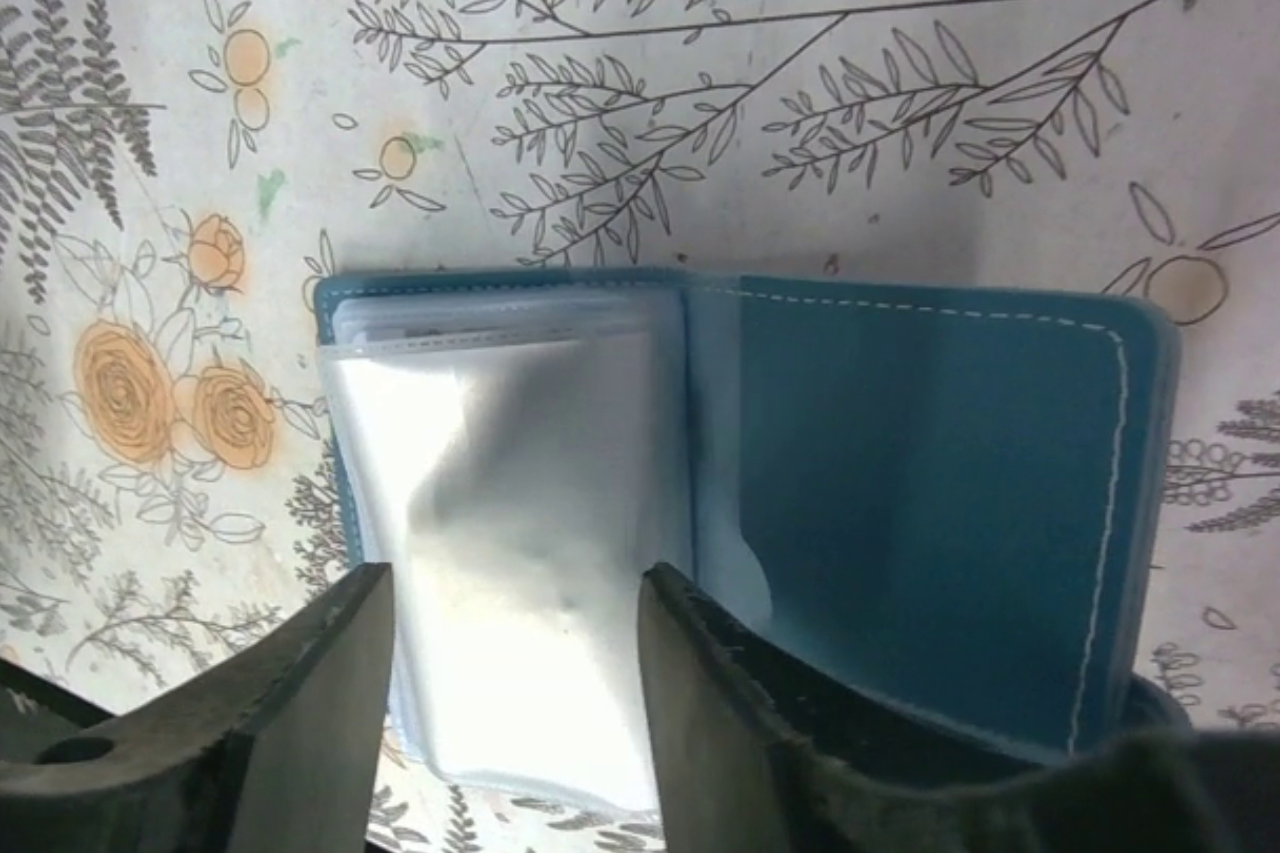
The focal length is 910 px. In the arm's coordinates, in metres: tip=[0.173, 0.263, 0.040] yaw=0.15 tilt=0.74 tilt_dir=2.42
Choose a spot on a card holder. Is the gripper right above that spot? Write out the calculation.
Card holder: at (927, 424)
Spot straight below the gripper: (542, 562)
Offset right in the image ≈ 0.058 m
Offset up in the image ≈ 0.033 m
Image right, in the arm's axes = (cos(yaw), sin(yaw)) = (cos(0.15), sin(0.15)) = (0.989, 0.149)
Image up, in the arm's axes = (-sin(yaw), cos(yaw)) = (-0.149, 0.989)
Move = offset right × image right + offset up × image up = 0.058 × (0.989, 0.149) + 0.033 × (-0.149, 0.989) = (0.052, 0.041) m
Target = tip + move = (0.173, 0.263) + (0.052, 0.041) = (0.225, 0.304) m
Length of the move = √(0.052² + 0.041²) = 0.066 m
Lined up (within 0.02 m)? 0.066 ≥ 0.02, so no
